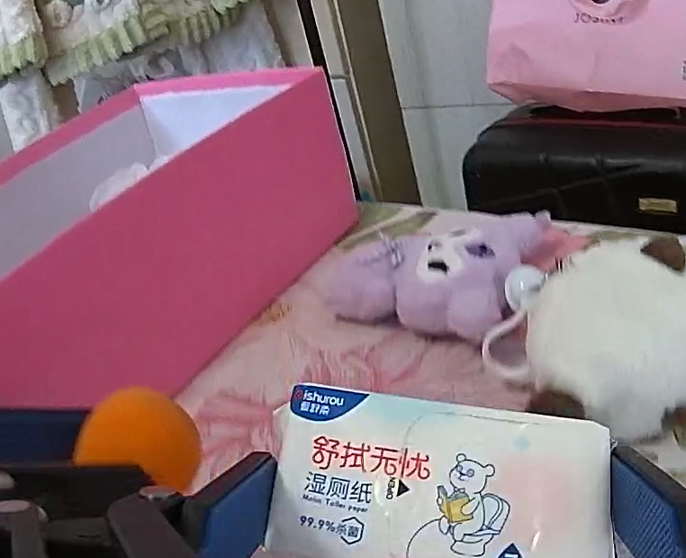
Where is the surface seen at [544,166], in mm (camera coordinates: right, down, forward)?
(254, -146, 821)

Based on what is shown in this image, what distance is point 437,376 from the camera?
305mm

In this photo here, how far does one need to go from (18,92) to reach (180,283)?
88.3cm

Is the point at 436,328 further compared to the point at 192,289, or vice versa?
the point at 192,289

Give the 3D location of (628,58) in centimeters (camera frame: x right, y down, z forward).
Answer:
(34.8, -28.1, 75.0)

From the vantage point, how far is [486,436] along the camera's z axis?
0.13 meters

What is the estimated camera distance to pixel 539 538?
11.6cm

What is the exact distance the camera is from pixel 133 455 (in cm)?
19.5

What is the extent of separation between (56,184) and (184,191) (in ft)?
0.67

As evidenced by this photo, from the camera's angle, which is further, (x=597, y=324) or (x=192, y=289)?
(x=192, y=289)

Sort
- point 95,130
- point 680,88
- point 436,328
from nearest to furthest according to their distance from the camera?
point 436,328 → point 95,130 → point 680,88

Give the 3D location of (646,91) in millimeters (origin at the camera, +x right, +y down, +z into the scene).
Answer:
(367, -237, 743)

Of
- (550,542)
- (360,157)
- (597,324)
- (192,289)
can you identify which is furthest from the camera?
(360,157)

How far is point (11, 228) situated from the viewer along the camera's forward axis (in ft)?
1.47

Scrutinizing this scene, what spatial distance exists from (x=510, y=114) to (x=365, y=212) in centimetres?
56.9

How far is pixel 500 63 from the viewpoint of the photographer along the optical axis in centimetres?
85.4

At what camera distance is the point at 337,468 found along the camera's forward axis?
133 millimetres

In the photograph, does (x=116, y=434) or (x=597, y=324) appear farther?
(x=597, y=324)

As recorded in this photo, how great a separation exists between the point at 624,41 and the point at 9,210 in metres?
0.71

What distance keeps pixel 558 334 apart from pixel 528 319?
0.02 meters

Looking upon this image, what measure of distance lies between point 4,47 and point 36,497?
97.8 cm

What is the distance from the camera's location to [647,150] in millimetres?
753

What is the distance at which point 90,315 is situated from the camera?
0.955ft
